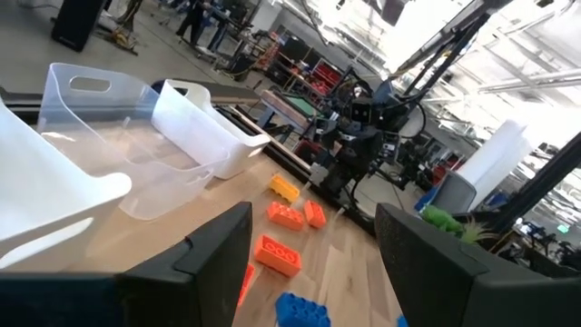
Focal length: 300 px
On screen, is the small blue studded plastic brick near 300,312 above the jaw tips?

no

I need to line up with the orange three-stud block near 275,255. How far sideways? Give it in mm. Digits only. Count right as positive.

-33

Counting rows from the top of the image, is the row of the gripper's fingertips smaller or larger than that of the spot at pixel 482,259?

smaller

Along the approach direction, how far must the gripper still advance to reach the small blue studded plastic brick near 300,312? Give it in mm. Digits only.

152

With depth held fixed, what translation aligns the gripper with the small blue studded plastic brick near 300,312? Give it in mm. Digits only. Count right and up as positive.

(-2, -207)

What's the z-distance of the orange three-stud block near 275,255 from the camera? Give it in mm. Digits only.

383

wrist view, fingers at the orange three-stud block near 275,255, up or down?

down

